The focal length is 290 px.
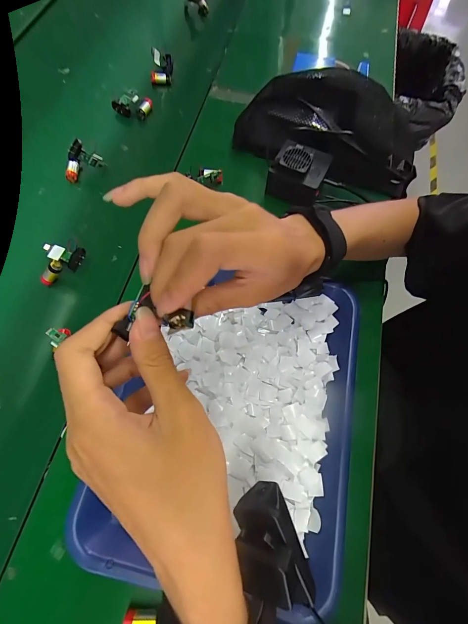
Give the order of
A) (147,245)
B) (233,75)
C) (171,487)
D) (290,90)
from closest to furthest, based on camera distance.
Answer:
(171,487), (147,245), (290,90), (233,75)

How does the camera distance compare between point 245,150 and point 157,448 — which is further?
point 245,150

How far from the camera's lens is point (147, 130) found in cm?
52.6

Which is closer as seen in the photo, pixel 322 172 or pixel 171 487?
pixel 171 487

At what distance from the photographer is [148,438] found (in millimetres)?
139

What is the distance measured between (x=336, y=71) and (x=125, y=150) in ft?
1.17

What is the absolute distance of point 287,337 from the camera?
0.36 m

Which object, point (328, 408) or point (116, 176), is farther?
point (116, 176)

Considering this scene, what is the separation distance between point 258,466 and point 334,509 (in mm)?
80

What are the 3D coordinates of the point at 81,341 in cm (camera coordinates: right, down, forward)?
(-8.0, 1.5, 15.4)

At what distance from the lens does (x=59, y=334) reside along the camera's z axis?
335 mm

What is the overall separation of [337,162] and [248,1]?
52.8 centimetres

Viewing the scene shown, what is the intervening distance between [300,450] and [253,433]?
0.172 ft

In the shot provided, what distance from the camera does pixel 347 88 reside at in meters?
0.44

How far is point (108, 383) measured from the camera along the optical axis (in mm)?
188

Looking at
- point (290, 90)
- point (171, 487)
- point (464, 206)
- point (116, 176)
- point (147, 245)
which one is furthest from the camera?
point (116, 176)

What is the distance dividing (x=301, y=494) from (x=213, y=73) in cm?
70.5

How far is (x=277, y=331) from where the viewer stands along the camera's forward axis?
1.198 feet

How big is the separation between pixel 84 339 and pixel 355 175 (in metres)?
0.46

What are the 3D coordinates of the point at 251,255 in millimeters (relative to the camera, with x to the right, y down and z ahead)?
(9, -30, 155)

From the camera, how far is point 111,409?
135mm

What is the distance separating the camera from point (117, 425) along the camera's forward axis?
0.13 metres

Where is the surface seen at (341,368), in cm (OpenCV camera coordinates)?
(12.1, 6.4, 33.2)
